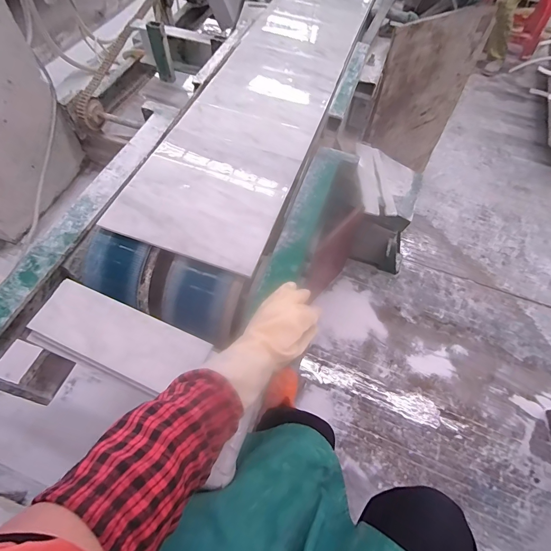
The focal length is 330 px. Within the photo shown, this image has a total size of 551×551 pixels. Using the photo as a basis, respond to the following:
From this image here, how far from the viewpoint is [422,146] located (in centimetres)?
157.5

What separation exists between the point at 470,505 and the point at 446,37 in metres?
1.540

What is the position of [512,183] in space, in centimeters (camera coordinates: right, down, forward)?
(124.7, -48.3, 174.9)

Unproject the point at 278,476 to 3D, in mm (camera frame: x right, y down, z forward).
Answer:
(5, 294, 487)

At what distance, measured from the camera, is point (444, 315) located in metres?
1.372

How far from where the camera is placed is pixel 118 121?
1.446 meters

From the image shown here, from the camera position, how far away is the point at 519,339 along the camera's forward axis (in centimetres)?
132.4

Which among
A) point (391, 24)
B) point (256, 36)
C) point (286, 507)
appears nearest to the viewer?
point (286, 507)

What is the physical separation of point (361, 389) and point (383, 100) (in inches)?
41.23

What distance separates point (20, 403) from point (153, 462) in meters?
1.206

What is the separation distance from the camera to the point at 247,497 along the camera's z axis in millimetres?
452

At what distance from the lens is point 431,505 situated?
1.509 ft

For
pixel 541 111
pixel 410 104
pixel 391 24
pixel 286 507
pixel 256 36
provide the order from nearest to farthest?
pixel 286 507, pixel 256 36, pixel 391 24, pixel 410 104, pixel 541 111

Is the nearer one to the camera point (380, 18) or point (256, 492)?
point (256, 492)

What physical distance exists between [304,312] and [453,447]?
37.98 inches

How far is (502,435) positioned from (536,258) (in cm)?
84.5

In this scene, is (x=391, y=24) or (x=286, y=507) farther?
(x=391, y=24)

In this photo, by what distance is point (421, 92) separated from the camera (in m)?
1.287

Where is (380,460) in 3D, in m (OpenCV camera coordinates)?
(0.350, 0.618, 1.107)

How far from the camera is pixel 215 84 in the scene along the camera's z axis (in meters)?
0.842

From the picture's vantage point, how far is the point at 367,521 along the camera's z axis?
0.501 meters

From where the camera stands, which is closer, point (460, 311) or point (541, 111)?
point (460, 311)

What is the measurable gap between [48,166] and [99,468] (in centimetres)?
155.5
